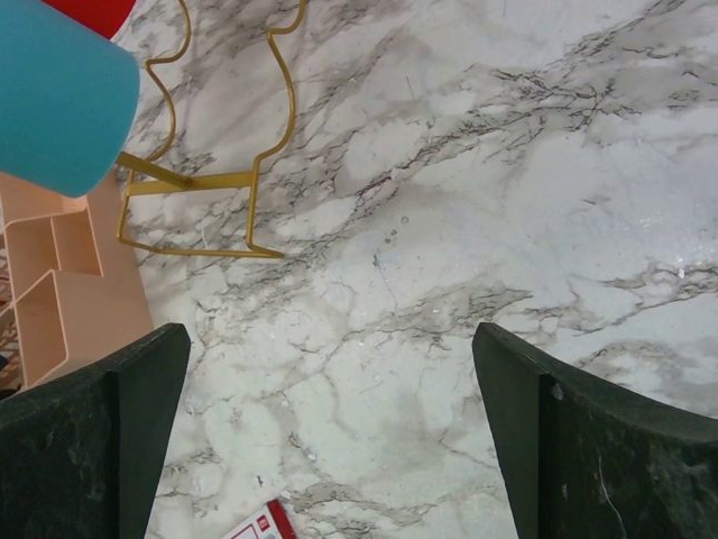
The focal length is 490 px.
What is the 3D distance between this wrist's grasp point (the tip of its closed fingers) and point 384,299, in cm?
20.2

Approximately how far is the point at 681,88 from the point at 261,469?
0.38m

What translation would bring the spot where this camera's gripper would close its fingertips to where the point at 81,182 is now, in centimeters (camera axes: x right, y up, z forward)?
(-12.3, 6.1, 7.7)

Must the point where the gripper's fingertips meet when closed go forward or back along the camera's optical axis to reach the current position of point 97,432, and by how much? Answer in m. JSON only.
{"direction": "back", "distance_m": 0.054}

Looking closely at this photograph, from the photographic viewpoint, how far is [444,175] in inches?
13.39

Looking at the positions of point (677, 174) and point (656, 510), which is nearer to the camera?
point (656, 510)

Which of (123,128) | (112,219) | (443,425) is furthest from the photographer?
(112,219)

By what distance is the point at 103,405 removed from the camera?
9.8 centimetres

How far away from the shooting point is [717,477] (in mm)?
53

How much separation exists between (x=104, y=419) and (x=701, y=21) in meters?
0.35

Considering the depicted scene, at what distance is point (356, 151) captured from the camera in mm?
378

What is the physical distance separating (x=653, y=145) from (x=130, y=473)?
0.30m

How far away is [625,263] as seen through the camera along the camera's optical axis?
280 mm

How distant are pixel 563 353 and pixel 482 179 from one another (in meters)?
0.12

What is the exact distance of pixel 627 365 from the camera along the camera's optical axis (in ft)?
0.89

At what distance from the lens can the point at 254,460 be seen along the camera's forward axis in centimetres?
38.4

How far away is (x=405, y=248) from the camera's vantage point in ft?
1.14

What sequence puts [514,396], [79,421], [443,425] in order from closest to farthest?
[79,421]
[514,396]
[443,425]

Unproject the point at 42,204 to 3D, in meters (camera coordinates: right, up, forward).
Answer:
(-0.326, 0.066, 0.490)

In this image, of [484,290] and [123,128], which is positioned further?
[484,290]

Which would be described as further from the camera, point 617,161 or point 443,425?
point 443,425

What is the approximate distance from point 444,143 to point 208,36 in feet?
0.96

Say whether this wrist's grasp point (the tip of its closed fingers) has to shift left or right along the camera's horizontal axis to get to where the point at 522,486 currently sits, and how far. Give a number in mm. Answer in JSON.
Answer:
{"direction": "right", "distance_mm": 46}

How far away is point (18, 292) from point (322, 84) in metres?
0.33

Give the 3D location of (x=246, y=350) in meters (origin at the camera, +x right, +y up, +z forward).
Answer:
(-0.094, -0.068, 0.403)

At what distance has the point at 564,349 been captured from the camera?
0.29m

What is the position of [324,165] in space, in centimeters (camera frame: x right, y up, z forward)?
(-2.8, 8.3, 39.1)
